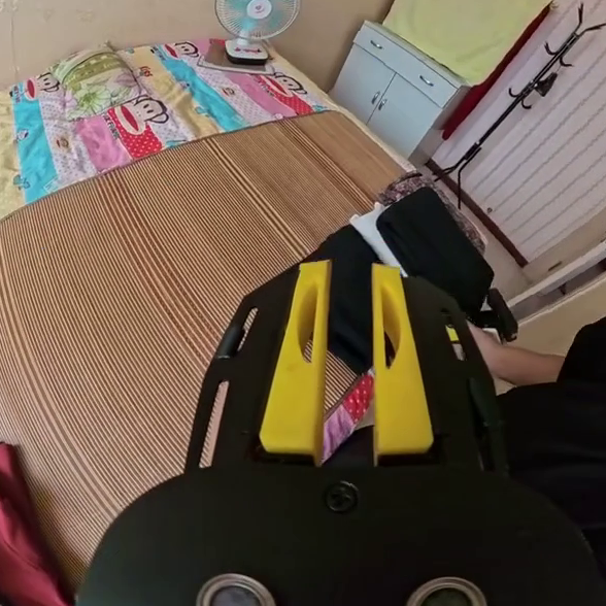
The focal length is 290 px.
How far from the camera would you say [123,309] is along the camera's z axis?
621 millimetres

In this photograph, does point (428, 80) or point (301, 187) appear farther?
point (428, 80)

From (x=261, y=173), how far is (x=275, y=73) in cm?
86.5

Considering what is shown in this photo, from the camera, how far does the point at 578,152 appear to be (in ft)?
4.91

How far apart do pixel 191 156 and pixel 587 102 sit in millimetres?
2870

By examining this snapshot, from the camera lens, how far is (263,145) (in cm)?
95.1

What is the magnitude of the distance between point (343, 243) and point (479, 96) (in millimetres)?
2154

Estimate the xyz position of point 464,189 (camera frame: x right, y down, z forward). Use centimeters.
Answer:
(161.5, -114.6, 248.0)

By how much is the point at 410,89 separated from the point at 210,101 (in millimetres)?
1691

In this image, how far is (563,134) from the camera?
4.950 feet

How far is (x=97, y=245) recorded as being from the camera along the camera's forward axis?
25.75 inches

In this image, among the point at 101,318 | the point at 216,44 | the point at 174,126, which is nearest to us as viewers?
the point at 101,318

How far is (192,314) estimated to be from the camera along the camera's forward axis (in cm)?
65.5

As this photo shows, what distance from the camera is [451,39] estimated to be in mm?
1453

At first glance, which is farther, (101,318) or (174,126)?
(174,126)

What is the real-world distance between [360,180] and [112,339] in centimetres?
94.4

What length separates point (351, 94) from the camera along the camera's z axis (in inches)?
85.74

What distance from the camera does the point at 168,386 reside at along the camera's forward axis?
58.2 cm

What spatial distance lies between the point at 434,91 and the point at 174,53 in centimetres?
181.4

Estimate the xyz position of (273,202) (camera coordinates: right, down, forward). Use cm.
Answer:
(-9.5, -30.1, 85.0)

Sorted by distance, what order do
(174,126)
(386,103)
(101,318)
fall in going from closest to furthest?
(101,318) < (174,126) < (386,103)

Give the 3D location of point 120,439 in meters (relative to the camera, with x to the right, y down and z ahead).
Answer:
(-0.381, 0.280, 0.505)

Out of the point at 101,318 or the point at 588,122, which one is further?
the point at 588,122
